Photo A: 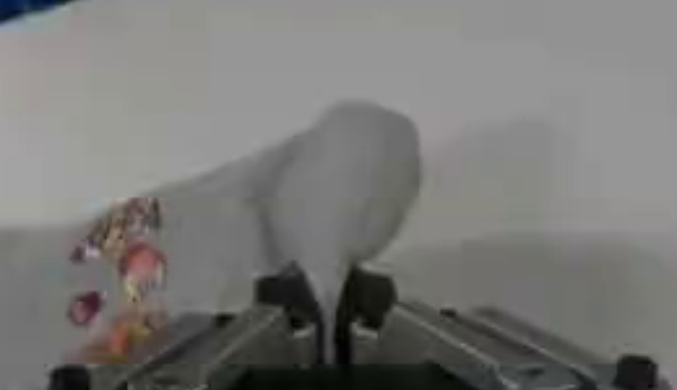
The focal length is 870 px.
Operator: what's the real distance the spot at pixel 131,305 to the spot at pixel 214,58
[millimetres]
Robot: ~151 mm
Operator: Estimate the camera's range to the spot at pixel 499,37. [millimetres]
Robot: ~357 mm
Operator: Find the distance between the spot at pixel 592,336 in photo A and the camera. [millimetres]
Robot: ~244 mm
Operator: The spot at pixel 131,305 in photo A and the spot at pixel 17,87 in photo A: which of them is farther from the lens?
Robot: The spot at pixel 17,87 in photo A
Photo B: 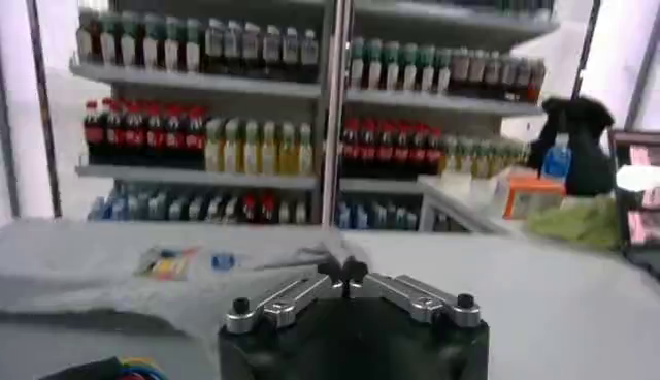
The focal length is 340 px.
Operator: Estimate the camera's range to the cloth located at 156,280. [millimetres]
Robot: ~423 mm
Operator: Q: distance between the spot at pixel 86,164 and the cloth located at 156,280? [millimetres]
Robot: ~1134 mm
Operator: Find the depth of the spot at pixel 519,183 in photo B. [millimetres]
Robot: ~830 mm
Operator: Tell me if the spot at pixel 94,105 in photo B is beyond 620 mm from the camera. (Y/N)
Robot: Y
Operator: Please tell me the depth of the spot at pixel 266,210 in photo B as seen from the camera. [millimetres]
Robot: ~1396 mm
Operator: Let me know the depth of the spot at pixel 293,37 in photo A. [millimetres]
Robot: ~405 mm
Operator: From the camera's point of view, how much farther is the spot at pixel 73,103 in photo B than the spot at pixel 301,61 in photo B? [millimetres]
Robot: ~433 mm
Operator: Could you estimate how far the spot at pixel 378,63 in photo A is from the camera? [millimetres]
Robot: ~370 mm
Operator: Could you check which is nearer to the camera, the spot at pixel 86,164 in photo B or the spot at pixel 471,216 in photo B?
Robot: The spot at pixel 471,216 in photo B
